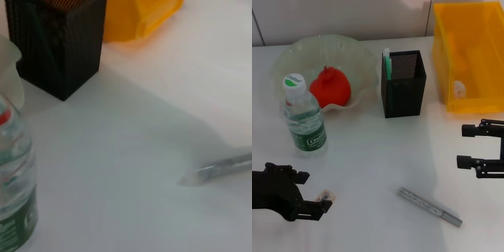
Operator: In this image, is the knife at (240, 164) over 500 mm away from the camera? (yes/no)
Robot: No.
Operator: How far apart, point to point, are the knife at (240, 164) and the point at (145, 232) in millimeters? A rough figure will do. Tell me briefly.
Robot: About 120 mm apart.
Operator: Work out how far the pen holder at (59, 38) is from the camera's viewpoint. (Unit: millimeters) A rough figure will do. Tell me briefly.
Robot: Approximately 299 mm.
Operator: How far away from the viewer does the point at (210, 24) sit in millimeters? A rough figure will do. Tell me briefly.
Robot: About 511 mm.
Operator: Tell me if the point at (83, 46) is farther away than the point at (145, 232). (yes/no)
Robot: Yes.
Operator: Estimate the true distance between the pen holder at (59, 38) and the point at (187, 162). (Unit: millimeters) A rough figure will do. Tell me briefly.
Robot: ~168 mm
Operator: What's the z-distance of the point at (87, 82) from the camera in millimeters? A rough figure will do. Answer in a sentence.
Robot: I'd estimate 379 mm.
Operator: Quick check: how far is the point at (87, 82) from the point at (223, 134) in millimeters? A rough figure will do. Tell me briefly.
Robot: 160 mm or so.
